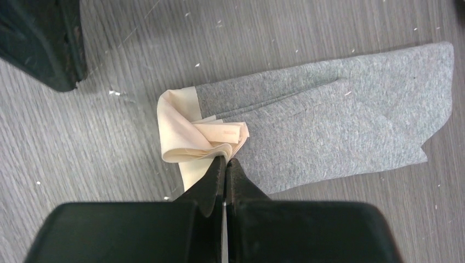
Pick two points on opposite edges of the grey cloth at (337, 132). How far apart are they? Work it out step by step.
True size ~ 9.8 cm
Opposite edges: (323, 61), (346, 175)
Size in the image = sqrt((346 - 323)**2 + (175 - 61)**2) = 116 px
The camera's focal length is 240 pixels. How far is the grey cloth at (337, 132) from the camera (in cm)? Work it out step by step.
Distance = focal length * true size / size in the image = 240 * 9.8 / 116 = 20.3 cm
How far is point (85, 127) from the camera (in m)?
0.149
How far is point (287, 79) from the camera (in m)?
0.183
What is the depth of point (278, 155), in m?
0.185
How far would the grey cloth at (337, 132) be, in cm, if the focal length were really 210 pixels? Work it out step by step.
Distance = focal length * true size / size in the image = 210 * 9.8 / 116 = 17.7 cm
